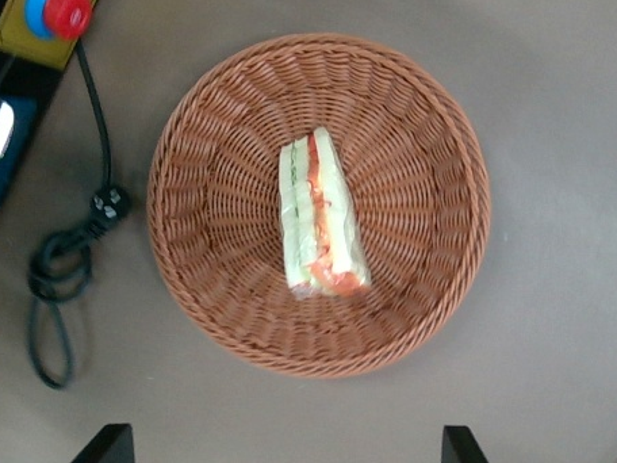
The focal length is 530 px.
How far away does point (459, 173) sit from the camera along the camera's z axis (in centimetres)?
43.8

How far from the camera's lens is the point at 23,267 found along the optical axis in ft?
1.786

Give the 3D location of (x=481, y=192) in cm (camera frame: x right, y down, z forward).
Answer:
(14.2, -3.1, 42.7)

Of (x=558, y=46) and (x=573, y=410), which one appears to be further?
(x=573, y=410)

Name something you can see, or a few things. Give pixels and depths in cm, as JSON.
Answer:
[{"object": "basket", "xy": [435, 108], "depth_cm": 42.8}, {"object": "sandwich", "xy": [322, 214], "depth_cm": 40.1}]

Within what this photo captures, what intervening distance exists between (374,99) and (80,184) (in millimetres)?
296

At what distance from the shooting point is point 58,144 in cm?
52.5

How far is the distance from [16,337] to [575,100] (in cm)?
59.6

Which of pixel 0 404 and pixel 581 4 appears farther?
pixel 0 404

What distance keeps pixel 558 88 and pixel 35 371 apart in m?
0.582

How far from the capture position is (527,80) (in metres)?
0.467

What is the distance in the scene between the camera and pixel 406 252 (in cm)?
48.0

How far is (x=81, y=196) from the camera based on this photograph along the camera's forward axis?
52.8 centimetres

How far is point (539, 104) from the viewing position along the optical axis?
0.467 metres

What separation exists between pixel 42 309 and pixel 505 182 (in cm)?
47.5

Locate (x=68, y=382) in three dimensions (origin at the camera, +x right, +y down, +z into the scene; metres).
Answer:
(-0.251, 0.159, 0.550)

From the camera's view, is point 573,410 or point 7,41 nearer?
point 7,41

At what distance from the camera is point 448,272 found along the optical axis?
44.8 centimetres
